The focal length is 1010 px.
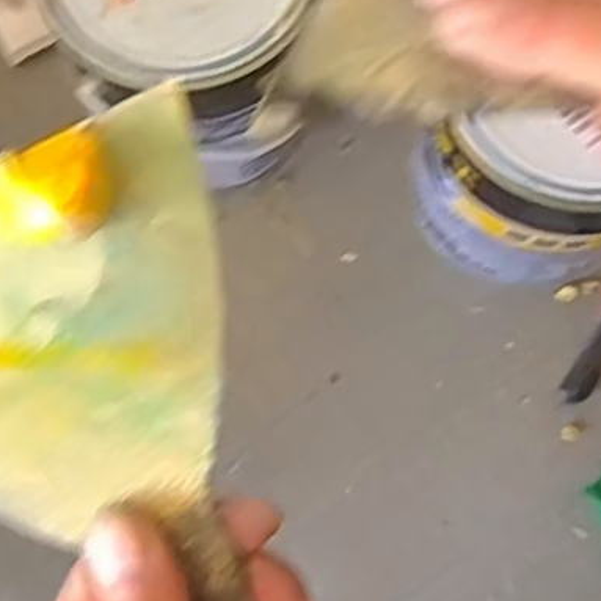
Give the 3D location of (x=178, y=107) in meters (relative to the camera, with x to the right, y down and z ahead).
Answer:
(-0.031, -0.049, 0.253)

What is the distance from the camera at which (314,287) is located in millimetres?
669

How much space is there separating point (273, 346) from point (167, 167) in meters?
0.405

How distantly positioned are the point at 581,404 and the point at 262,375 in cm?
20.6

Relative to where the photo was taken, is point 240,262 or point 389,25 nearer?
point 389,25

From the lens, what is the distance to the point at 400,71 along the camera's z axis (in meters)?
0.234

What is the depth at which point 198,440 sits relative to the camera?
0.912 ft

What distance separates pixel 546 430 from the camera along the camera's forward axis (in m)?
0.647

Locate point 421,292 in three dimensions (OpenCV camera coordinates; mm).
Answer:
(81, -6, 671)

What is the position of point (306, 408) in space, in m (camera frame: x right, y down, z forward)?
(0.004, 0.069, 0.650)

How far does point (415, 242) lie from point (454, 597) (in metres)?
0.227

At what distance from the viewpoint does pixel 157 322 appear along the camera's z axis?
0.266m

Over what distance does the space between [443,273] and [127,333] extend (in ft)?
1.417

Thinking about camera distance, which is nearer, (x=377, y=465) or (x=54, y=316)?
(x=54, y=316)

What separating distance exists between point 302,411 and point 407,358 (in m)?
0.079

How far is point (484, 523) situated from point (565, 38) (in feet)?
1.529

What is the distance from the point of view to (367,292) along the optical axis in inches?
26.40

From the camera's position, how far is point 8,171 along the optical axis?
0.246 m

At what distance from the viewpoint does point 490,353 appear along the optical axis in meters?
0.664

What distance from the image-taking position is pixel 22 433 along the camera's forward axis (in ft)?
0.885
